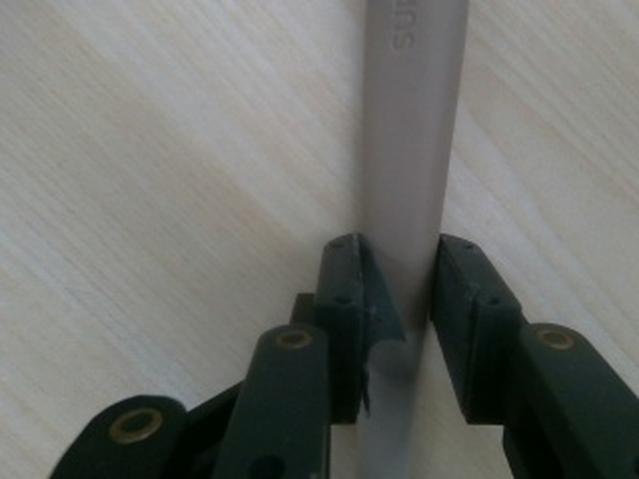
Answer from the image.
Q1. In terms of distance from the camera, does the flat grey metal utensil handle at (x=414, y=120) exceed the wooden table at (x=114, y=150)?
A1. nope

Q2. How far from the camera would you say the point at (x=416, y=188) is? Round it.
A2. around 9 cm

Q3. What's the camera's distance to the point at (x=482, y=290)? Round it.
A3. around 7 cm

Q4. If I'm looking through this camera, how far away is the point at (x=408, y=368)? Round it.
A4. around 9 cm

